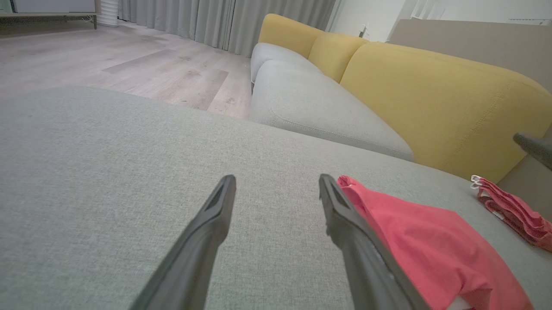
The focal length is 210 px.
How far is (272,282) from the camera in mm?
169

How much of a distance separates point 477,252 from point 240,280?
247mm

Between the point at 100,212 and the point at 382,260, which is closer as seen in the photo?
the point at 382,260

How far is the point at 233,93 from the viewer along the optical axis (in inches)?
66.70

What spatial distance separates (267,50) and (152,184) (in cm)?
198.1

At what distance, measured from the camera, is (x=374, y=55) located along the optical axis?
48.53 inches

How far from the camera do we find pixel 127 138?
0.260 m

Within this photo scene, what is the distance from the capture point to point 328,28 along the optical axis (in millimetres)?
3123

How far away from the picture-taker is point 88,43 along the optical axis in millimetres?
1680

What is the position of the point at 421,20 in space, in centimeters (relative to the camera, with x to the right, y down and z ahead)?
(94.8, -93.1, 131.3)

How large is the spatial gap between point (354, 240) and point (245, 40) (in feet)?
12.380

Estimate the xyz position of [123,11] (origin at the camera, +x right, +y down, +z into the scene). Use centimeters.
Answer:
(-221.2, -222.3, 293.0)

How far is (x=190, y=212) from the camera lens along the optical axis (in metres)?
0.197

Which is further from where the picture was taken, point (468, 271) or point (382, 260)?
point (468, 271)

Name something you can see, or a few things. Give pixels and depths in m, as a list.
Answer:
- yellow backrest (431,99): 0.773 m

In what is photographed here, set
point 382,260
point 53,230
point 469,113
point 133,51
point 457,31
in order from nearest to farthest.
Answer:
point 382,260, point 53,230, point 469,113, point 457,31, point 133,51

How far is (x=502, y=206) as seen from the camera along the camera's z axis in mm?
378

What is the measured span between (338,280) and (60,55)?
2058 mm
